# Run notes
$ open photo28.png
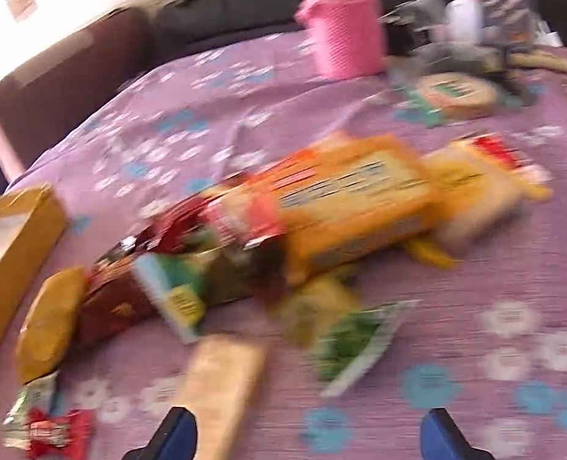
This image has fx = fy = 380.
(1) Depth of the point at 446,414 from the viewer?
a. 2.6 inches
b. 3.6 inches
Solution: b
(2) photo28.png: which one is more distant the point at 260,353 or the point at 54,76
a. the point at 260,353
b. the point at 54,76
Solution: b
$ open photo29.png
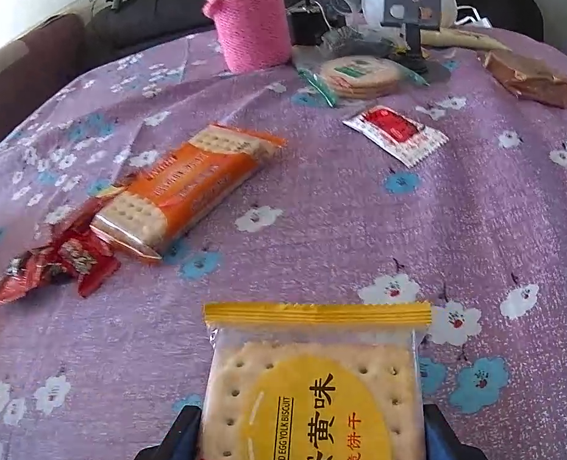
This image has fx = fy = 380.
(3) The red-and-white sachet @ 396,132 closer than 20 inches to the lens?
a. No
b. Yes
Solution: b
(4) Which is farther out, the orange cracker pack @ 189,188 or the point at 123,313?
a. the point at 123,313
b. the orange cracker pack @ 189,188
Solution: b
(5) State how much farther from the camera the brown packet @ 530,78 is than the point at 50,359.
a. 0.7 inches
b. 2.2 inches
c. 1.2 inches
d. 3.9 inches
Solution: d
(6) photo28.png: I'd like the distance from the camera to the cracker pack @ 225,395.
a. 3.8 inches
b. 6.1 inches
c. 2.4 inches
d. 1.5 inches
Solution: b
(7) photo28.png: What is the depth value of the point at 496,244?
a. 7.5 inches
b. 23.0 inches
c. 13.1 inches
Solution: a
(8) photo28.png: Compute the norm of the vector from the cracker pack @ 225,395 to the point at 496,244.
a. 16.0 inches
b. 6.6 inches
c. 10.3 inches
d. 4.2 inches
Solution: b
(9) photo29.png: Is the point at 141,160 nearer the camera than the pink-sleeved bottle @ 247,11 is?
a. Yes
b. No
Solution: a
